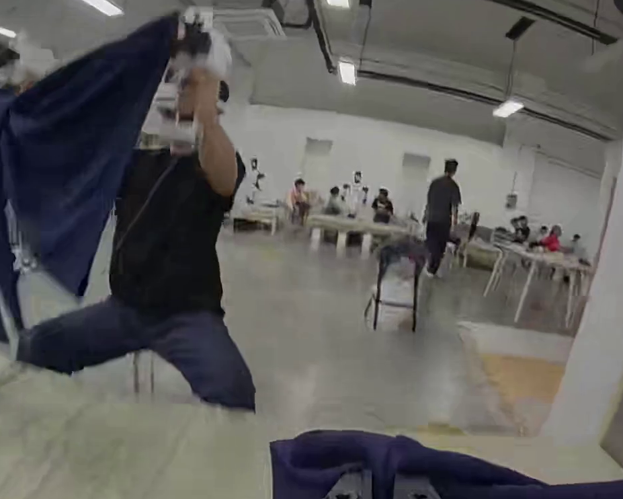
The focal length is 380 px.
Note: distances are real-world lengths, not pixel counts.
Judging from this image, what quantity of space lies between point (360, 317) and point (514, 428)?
6.000 feet

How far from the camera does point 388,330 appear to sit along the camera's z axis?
117.00 inches

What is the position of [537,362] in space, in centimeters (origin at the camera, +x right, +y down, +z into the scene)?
(172.9, 83.0, 247.7)

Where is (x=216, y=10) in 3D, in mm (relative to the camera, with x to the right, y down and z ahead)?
(-1419, -3309, 4646)

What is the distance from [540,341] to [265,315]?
2461 mm

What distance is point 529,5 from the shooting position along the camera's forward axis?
11.504 ft

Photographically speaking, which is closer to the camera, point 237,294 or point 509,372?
point 509,372

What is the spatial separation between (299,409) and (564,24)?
198.13 inches

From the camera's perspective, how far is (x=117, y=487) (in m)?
0.554

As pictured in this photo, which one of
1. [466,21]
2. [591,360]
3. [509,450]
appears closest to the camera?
[509,450]

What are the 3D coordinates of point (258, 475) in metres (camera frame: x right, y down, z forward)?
(-0.119, 0.426, 0.648)

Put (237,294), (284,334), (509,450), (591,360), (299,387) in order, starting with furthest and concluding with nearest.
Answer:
(237,294), (284,334), (299,387), (591,360), (509,450)

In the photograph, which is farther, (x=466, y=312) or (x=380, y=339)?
(x=466, y=312)

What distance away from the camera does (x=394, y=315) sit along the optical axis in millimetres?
2950

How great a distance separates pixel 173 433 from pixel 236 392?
21.1 centimetres

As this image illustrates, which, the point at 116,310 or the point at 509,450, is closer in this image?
the point at 509,450

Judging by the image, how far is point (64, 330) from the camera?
1.018 m

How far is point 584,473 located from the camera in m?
0.643

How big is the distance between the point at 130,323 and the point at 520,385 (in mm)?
2215

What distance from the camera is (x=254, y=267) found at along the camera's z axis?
15.756ft

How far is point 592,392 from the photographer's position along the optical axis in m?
1.007

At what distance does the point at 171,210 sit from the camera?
1080 millimetres

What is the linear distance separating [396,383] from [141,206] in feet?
5.491
